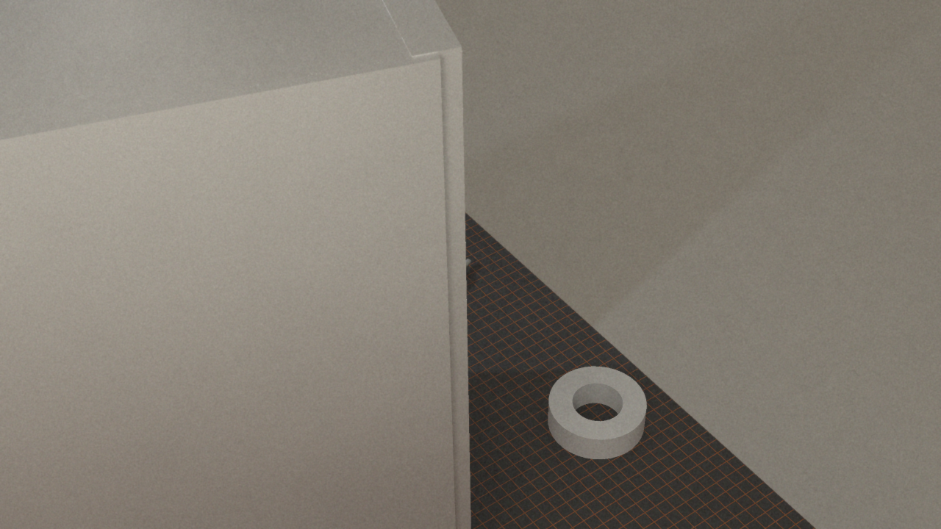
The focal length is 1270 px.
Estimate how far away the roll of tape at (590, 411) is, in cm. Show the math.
Real size ≈ 6.0 cm
Opposite edges: (549, 410), (645, 414)
Size in pixels = √((645 - 549)² + (414 - 410)²) = 96 px
Distance from the camera = focal length × real size / size in pixels = 1270 × 6.0 / 96 = 79.4 cm
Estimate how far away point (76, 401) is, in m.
0.42
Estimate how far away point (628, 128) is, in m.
2.65
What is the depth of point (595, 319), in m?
2.23
